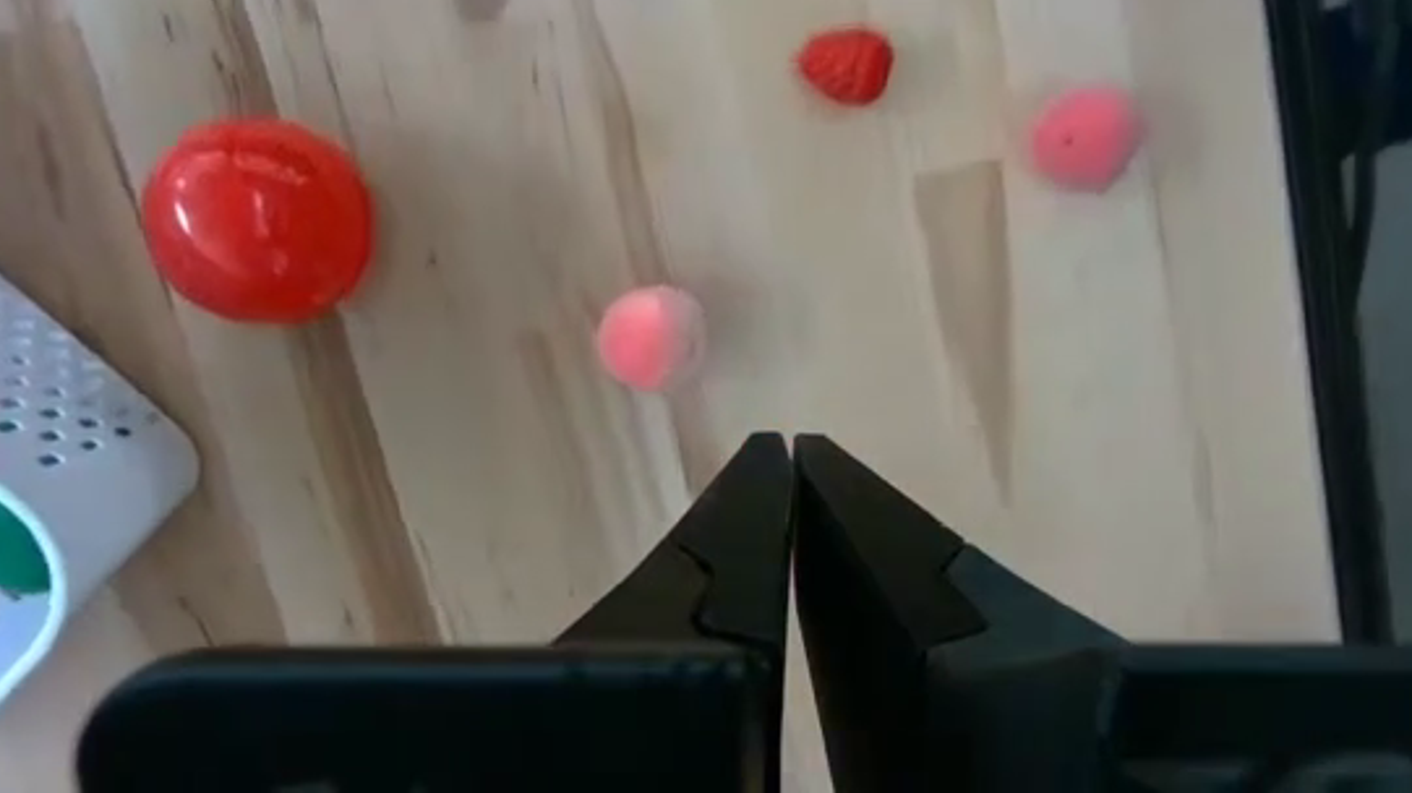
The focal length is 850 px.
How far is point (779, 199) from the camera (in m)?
0.266
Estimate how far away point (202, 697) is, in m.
0.034
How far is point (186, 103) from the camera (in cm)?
23.7
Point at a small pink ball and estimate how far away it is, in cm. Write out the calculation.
Location: (648, 337)
Edges: (596, 339), (703, 339)
Size in the image = 703 - 596 = 107 px
Physical size ≈ 3.1 cm
Distance from the camera = focal length · physical size / size in the image = 850 · 3.1 / 107 = 24.6 cm
